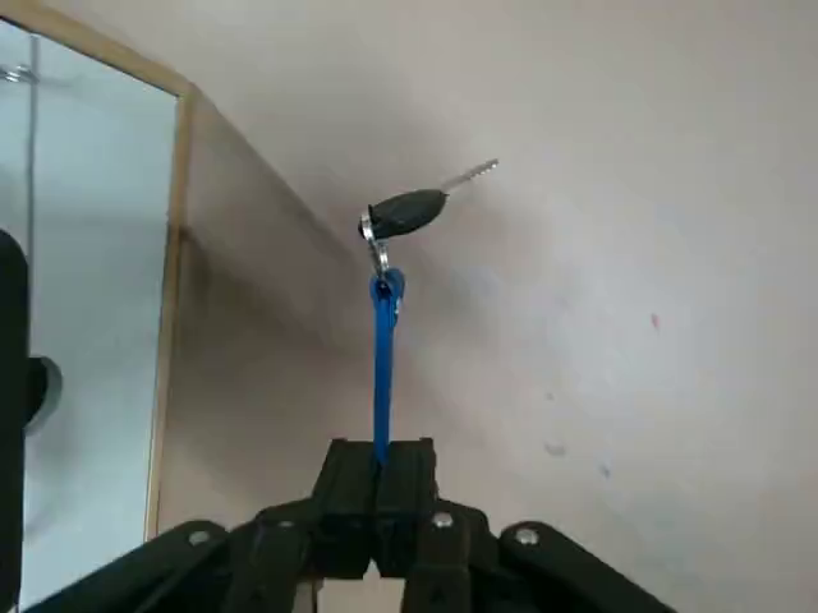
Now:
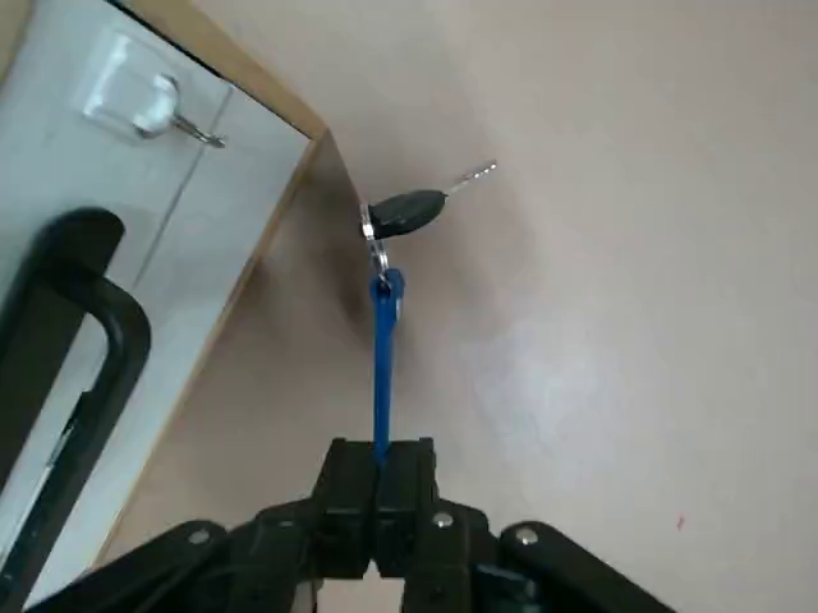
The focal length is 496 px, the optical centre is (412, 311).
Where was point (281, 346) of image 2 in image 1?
[230, 298]
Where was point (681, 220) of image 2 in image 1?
[541, 34]
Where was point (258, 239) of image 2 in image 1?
[170, 205]
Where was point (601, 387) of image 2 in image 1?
[529, 224]
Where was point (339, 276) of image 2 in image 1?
[255, 214]
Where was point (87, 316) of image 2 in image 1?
out of view
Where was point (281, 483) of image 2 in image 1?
[277, 425]
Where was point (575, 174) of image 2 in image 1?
[426, 32]
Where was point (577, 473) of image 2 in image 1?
[538, 316]
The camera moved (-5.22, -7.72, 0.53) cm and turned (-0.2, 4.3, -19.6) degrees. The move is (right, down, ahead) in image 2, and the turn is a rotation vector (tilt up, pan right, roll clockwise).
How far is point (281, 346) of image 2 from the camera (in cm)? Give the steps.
Same point in image 1: (230, 298)
Lens distortion: small
With the camera's turn undone = (230, 298) rotated by (0.2, -4.3, 19.6) degrees = (203, 227)
Shift in y = 227 - 346 = -119 px
Pixels from centre = 227 - 311 = -84 px
Depth = (focal length * move down - pixels from centre * move ahead) / shift = (496 * (-7.72) - (-84) * 0.53) / (-119) = (-3829.12 - (-44.52)) / (-119) = -3784.6 / (-119) = 31.8 cm
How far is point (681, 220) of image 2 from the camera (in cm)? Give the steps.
Same point in image 1: (541, 34)
Lens distortion: small
With the camera's turn undone = (541, 34) rotated by (0.2, -4.3, 19.6) degrees = (586, 90)
Shift in y = 90 - 220 = -130 px
Pixels from centre = 90 - 311 = -221 px
Depth = (focal length * move down - pixels from centre * move ahead) / shift = (496 * (-7.72) - (-221) * 0.53) / (-130) = (-3829.12 - (-117.13)) / (-130) = -3711.99 / (-130) = 28.6 cm
